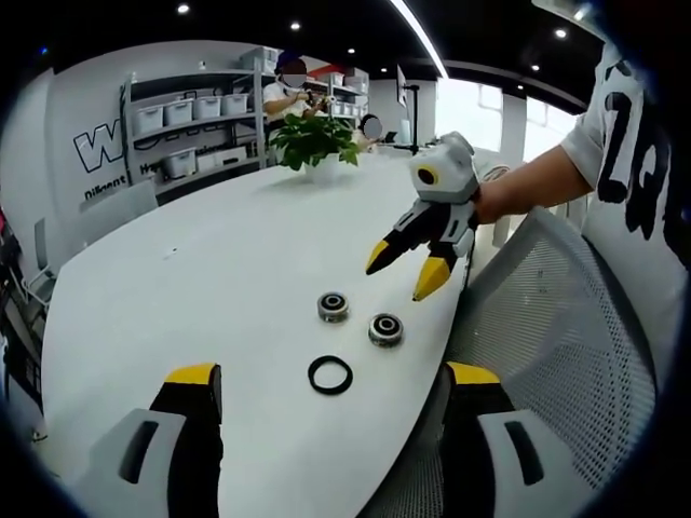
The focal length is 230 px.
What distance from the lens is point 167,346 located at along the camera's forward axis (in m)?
0.239

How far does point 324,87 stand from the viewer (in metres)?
2.909

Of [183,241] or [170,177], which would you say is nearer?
[183,241]

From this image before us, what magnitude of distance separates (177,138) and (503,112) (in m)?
5.933

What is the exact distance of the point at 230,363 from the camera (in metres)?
0.234

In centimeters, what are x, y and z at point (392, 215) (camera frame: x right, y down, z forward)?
(14.1, -13.1, 60.6)

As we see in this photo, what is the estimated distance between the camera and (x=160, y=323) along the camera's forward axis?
0.273 meters

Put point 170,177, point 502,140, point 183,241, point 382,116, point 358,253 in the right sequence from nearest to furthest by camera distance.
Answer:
point 358,253
point 183,241
point 170,177
point 502,140
point 382,116

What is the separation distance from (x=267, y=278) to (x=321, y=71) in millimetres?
4484

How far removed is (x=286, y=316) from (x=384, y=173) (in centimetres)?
99.7

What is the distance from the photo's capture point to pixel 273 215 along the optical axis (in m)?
0.619

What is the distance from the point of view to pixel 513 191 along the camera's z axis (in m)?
0.237

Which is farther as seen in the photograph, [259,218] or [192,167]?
[192,167]

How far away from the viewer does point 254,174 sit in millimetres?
1179

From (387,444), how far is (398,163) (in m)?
1.546

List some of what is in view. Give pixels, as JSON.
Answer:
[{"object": "grey mesh chair", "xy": [561, 324]}, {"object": "black rubber ring", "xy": [330, 375]}]

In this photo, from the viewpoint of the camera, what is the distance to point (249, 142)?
250.6 centimetres

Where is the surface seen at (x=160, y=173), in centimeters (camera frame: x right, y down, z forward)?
(-195.0, -97.2, 176.1)
